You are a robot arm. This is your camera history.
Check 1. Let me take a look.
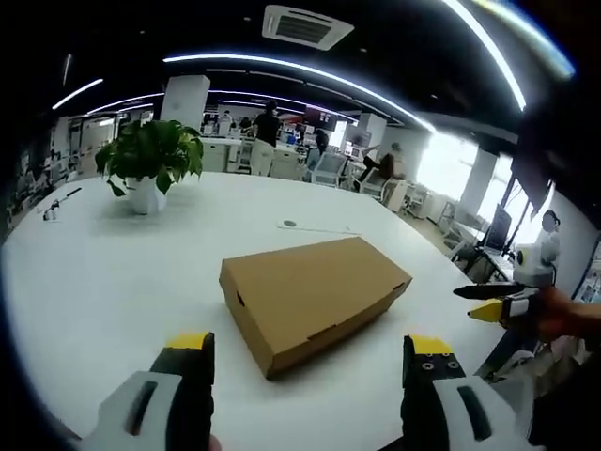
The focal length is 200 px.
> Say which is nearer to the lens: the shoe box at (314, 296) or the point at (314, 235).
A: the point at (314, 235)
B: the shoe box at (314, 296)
B
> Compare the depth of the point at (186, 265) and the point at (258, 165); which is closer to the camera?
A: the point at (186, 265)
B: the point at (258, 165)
A
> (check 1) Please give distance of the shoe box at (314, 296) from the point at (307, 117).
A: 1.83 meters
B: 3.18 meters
B
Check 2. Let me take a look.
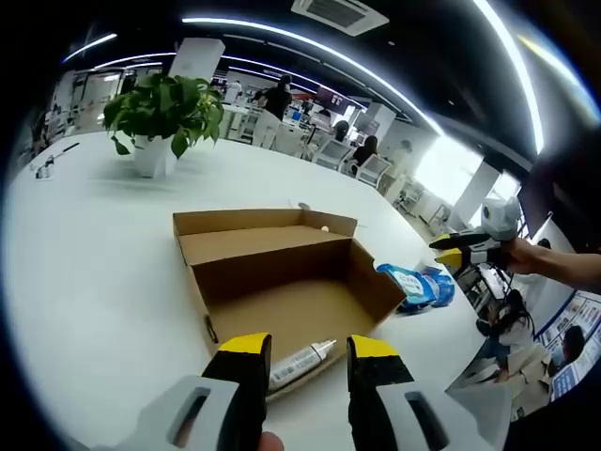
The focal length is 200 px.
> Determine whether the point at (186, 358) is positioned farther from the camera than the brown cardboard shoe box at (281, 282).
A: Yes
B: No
B
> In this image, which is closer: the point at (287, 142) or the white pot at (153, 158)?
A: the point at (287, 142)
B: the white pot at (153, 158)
B
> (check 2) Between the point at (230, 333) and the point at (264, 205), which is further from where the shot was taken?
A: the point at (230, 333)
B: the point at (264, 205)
B
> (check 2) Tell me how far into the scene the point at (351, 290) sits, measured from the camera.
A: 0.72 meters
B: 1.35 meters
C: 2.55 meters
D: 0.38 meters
D
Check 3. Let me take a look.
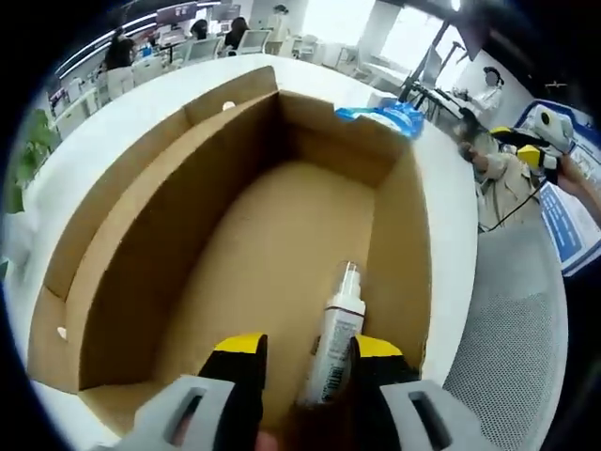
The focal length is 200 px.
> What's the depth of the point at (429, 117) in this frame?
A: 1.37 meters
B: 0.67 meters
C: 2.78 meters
A
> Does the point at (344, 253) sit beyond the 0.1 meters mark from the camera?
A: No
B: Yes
B
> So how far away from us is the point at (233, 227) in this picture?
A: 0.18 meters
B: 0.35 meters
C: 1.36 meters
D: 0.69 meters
A
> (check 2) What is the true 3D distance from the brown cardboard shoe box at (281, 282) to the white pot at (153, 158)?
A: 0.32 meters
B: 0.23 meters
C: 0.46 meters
C
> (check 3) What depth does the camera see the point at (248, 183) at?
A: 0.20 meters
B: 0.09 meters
A
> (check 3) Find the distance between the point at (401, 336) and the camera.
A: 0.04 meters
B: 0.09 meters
B
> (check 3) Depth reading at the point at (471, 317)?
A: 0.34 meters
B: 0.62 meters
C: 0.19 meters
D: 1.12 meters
C
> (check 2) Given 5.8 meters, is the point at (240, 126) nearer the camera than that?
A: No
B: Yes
B
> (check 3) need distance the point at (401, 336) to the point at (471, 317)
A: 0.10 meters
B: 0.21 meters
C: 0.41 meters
B
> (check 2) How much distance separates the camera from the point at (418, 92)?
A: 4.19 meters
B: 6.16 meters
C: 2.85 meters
C
